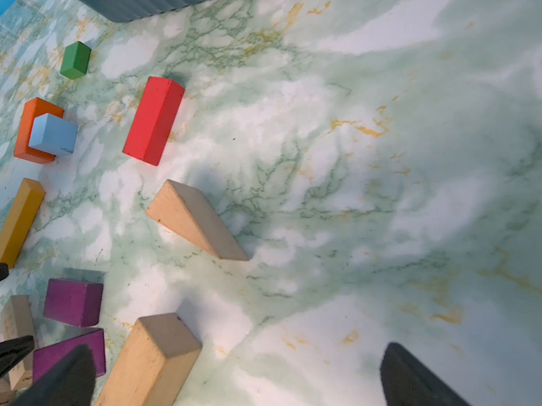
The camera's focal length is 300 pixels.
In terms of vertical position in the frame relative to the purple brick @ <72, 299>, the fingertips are further down.
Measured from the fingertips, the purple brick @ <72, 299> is 7.0 inches away.
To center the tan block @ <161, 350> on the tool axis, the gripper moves 1.4 inches to the left and 1.8 inches down.
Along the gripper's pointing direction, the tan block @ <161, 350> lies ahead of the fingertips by 1.5 inches.
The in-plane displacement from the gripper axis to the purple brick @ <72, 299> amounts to 4.7 inches to the left and 3.2 inches down.
